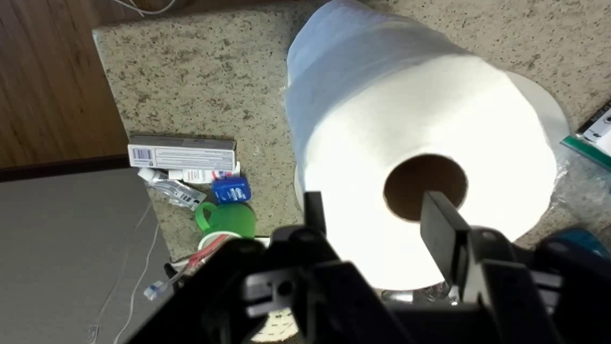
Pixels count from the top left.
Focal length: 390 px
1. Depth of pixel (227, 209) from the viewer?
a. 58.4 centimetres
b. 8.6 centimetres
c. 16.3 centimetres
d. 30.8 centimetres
a.
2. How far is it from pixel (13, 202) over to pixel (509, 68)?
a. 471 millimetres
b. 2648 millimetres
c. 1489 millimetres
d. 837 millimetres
c.
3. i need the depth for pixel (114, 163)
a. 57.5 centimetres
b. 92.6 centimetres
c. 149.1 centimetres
c.
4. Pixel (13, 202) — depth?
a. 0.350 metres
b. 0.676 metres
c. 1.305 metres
c.
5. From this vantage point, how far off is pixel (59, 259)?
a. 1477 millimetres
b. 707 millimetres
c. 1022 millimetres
c.
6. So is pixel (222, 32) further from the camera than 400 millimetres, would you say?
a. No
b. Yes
b.
